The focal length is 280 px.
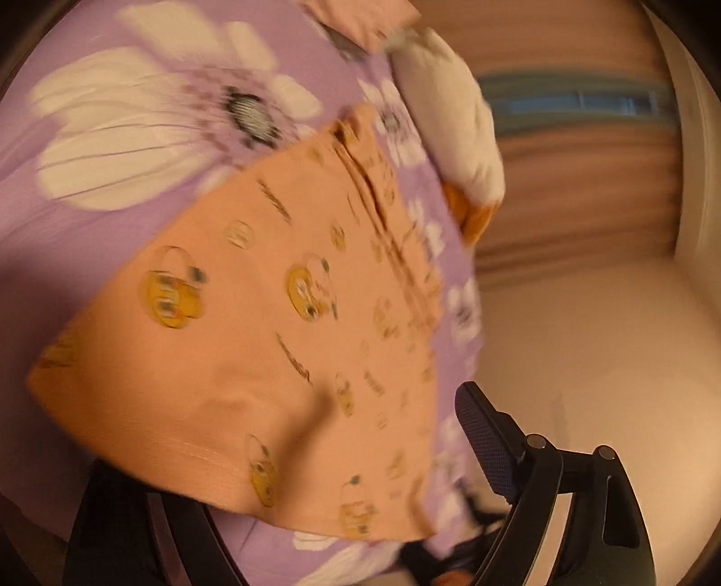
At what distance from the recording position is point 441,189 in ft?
2.096

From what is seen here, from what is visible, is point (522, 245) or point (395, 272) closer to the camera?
point (395, 272)

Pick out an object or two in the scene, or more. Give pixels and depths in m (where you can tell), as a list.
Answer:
- purple flowered bedsheet (90, 81)
- small orange garment (280, 325): 0.130 m

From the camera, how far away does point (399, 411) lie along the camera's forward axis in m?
0.250

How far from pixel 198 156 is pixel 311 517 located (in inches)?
7.07

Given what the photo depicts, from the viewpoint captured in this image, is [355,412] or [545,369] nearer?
[355,412]

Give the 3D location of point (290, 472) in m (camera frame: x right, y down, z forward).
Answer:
(-0.032, 0.075, 0.109)

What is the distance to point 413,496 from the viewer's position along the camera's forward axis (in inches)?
9.43

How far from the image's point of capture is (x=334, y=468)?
0.139 meters

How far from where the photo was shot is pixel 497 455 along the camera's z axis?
7.4cm

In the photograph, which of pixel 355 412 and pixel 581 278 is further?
pixel 581 278

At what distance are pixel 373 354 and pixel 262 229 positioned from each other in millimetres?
134

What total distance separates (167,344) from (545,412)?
1397 millimetres

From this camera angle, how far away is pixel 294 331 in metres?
0.140

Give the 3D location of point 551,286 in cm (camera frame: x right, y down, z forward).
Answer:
(122.9, -14.9, 147.2)

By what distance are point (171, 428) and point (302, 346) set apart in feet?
0.272

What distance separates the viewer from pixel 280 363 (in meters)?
0.124

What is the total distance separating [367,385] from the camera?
20.2 centimetres
